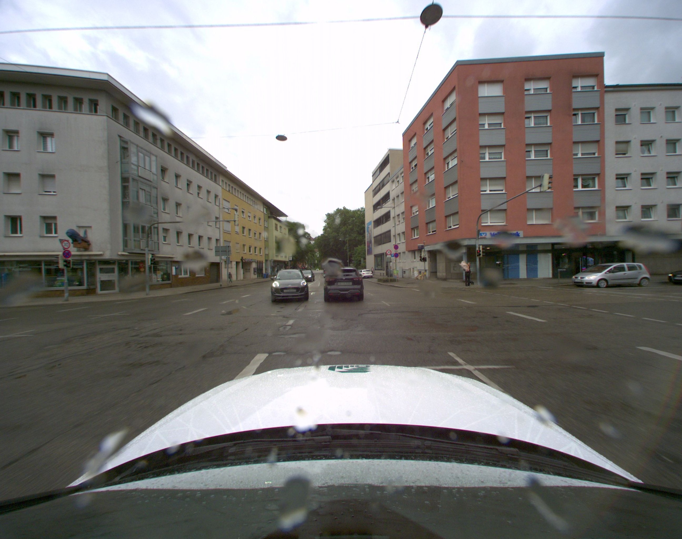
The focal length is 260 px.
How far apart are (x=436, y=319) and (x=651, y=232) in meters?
28.1

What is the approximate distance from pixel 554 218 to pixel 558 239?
2.36 metres

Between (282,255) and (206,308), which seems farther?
(282,255)

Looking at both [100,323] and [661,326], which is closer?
[661,326]

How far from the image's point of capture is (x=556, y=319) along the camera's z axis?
22.7 ft

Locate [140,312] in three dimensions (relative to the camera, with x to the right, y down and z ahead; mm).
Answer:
(-7938, 1695, 9886)

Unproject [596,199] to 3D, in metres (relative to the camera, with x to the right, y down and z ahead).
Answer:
(21.27, -5.77, 21.64)

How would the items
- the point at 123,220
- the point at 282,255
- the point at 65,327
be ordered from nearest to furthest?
the point at 65,327
the point at 123,220
the point at 282,255

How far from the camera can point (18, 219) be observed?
1804cm

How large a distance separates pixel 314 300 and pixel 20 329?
904cm

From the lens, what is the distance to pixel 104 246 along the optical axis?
18.9 m

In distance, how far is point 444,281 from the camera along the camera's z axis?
24.0m

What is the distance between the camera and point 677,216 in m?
22.0

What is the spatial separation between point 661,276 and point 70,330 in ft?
114

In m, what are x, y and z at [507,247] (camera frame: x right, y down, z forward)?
(14.16, -1.76, 22.38)

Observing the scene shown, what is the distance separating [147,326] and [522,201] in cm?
2637

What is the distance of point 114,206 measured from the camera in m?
19.4

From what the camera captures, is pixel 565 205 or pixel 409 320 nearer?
pixel 409 320

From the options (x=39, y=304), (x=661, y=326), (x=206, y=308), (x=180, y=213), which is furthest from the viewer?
(x=180, y=213)

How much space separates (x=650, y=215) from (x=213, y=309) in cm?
3471

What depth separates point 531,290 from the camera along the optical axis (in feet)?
47.5

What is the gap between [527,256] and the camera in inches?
885

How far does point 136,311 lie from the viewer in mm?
10324
